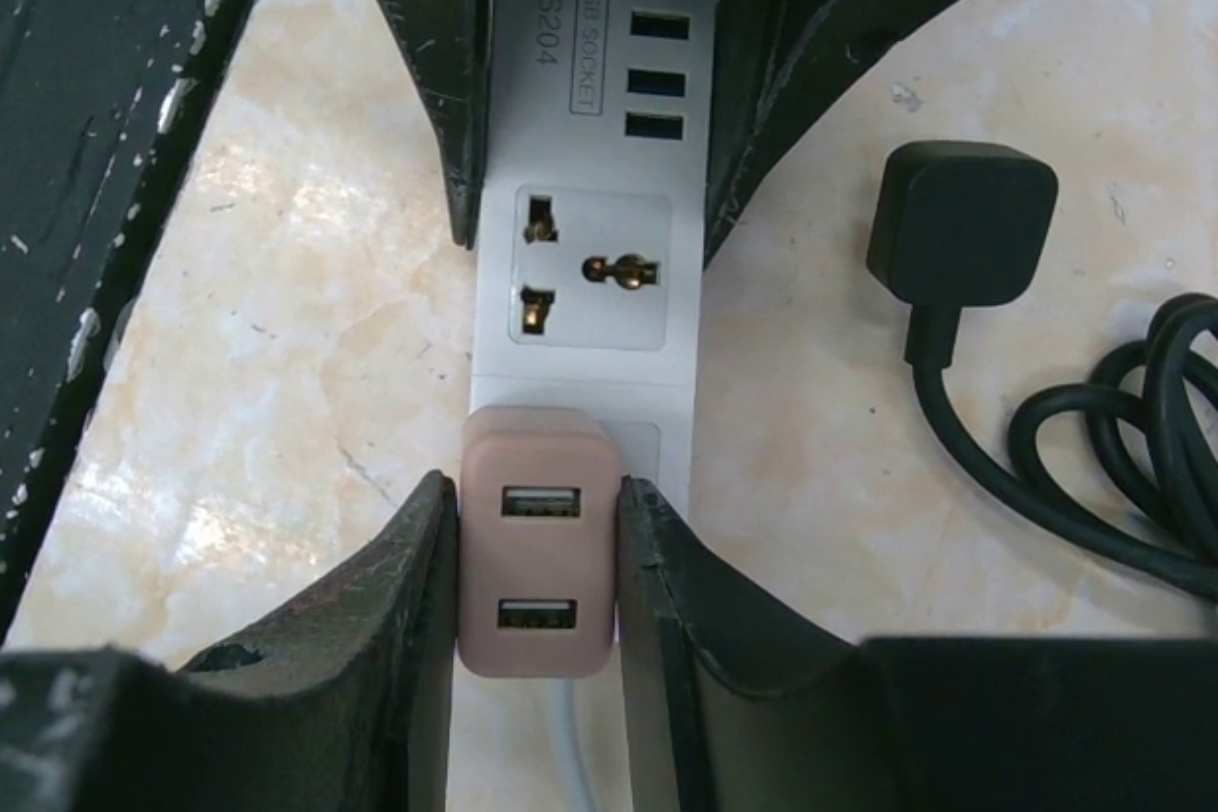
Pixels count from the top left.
In reality, the plug at 968,194 is 0.04 metres wide.
The photo places the grey power strip at 604,20 at a depth of 0.18 metres.
The longest side of the plug at 968,194 is approximately 0.05 metres.
A straight line from the plug at 968,194 to the grey power strip at 604,20 would be 0.09 metres long.
